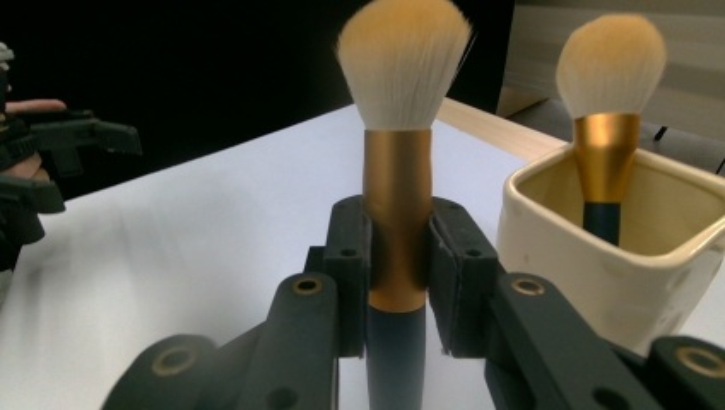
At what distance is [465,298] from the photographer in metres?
0.07

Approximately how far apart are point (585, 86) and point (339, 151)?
31.8 centimetres

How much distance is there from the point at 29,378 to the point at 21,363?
0.069 feet

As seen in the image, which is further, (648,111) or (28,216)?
(648,111)

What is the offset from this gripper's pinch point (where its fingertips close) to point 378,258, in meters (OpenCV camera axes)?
(-0.005, 0.006, -0.026)

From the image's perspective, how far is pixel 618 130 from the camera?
0.18 metres

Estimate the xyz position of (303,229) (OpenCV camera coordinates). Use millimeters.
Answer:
(-56, 25, 355)

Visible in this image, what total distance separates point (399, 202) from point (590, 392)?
0.154 ft

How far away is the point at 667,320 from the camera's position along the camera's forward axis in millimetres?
168

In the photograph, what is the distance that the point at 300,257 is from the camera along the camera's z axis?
325 mm

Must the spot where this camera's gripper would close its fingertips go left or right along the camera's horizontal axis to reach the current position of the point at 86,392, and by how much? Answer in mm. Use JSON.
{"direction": "left", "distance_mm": 192}

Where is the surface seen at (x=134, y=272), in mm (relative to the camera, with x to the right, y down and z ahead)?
(-207, 63, 336)

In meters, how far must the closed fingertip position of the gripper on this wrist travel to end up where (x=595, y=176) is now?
0.14

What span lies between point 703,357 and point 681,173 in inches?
6.60

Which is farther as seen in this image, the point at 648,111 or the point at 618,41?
the point at 648,111

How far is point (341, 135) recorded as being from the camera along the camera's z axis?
507 mm

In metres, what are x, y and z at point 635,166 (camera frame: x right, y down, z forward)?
(0.146, -0.020, 0.197)

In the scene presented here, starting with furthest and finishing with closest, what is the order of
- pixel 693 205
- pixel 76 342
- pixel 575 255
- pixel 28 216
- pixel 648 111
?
1. pixel 648 111
2. pixel 28 216
3. pixel 76 342
4. pixel 693 205
5. pixel 575 255

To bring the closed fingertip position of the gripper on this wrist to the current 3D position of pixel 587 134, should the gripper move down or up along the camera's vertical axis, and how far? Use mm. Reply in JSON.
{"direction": "up", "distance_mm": 43}

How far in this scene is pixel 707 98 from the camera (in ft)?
3.54

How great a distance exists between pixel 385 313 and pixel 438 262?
1.8 cm

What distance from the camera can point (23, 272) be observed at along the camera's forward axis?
357 millimetres

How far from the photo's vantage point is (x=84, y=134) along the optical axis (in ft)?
1.04

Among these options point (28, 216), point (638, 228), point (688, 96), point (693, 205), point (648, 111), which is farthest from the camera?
point (648, 111)

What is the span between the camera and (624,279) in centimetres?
14.4

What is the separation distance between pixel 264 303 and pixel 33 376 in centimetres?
16.4
